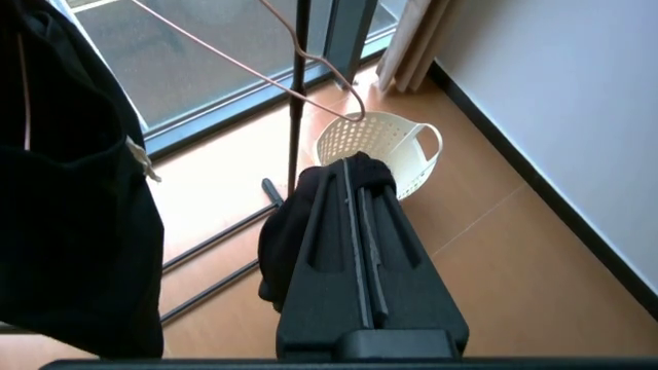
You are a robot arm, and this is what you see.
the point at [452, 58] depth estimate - 1.6 m
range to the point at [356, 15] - 1.2 m
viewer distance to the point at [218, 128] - 1.4 m
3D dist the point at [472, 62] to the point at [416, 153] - 0.6 m
